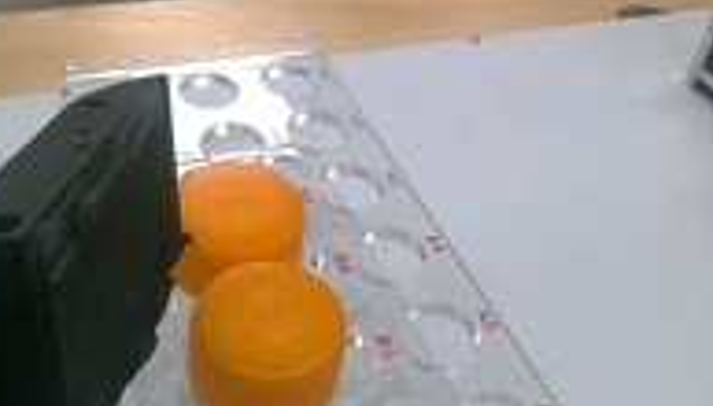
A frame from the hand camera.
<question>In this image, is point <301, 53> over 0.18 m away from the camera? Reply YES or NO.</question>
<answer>YES</answer>
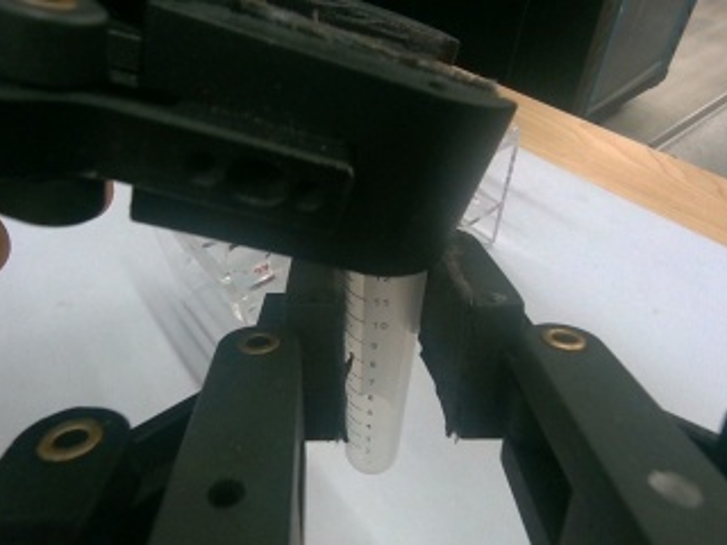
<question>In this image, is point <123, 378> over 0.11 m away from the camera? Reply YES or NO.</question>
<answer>YES</answer>
